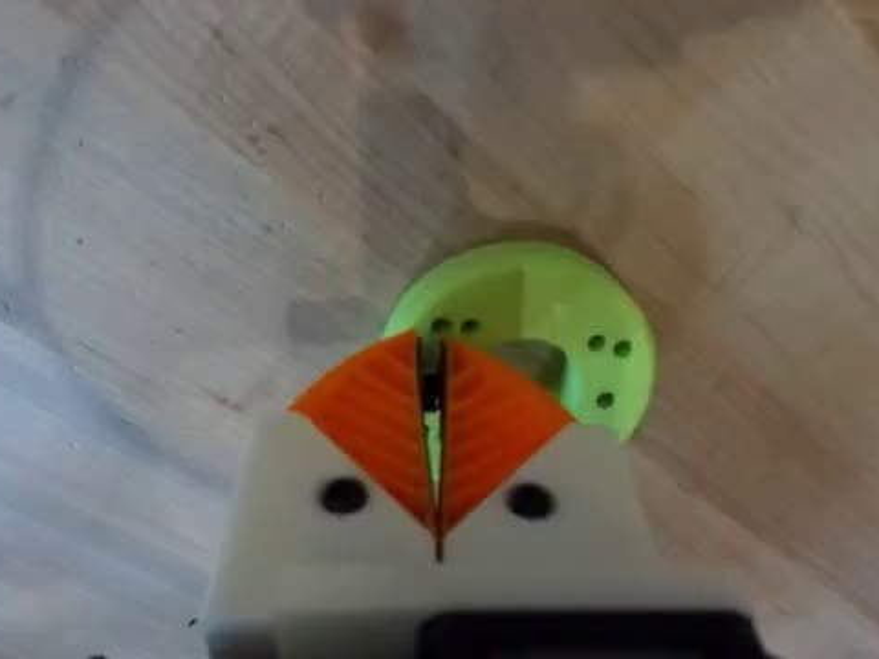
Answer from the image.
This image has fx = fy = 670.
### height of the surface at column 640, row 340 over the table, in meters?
0.039 metres.

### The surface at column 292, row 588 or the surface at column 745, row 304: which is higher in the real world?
The surface at column 292, row 588.

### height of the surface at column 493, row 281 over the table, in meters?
0.037 metres.

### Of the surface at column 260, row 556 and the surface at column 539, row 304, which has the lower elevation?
The surface at column 539, row 304.

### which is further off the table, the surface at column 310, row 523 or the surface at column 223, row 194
The surface at column 310, row 523.

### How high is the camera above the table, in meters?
0.194 metres.

